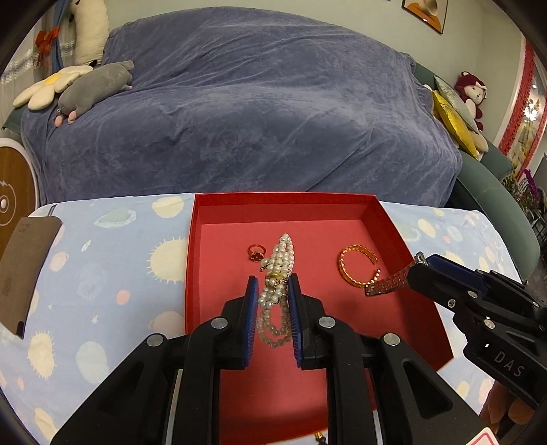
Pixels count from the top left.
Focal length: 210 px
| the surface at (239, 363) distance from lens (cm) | 7 |
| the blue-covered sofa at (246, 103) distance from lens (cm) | 62 |
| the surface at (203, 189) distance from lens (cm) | 72 |
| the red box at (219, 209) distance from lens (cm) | 25 |
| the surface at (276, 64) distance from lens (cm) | 78 |
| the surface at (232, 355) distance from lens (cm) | 7 |
